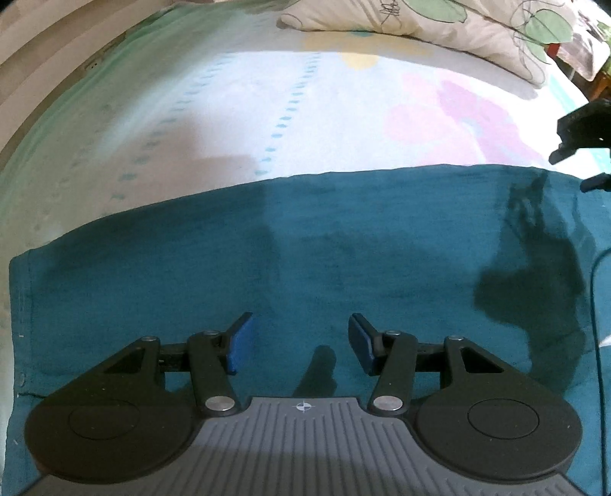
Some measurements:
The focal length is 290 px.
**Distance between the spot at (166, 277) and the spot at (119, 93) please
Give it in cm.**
In the real scene, the spot at (166, 277) and the spot at (119, 93) are separated by 44.1 centimeters, point to point.

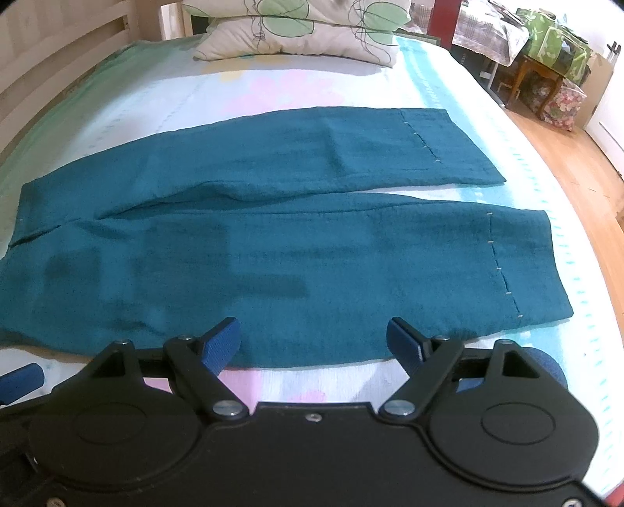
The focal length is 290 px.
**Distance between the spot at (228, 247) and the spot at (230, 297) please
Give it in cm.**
In the real scene, the spot at (228, 247) and the spot at (230, 297) are separated by 6.5 centimeters, point to point.

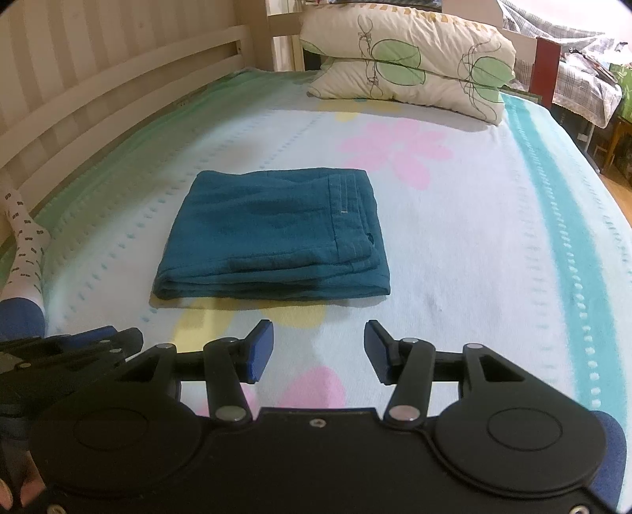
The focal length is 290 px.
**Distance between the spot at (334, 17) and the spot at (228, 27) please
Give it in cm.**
In the real scene, the spot at (334, 17) and the spot at (228, 27) are separated by 74.7 centimeters, point to point.

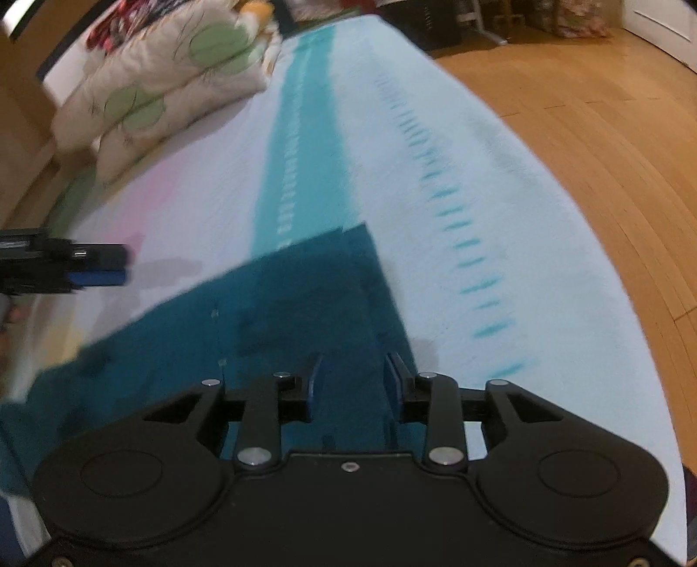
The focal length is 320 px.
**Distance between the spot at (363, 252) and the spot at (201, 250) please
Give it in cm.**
In the real scene, the spot at (363, 252) and the spot at (201, 250) are separated by 20.8 centimeters, point to point.

